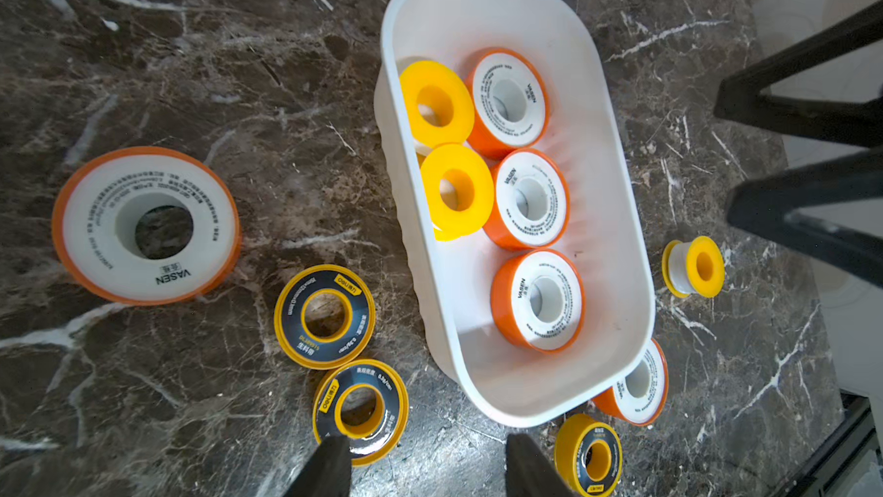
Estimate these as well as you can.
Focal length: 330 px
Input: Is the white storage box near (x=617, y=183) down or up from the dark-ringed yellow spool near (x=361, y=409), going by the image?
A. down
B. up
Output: B.
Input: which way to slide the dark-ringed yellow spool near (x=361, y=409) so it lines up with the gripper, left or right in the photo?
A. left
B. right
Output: B.
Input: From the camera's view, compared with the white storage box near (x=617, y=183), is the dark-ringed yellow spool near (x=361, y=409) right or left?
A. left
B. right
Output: A.
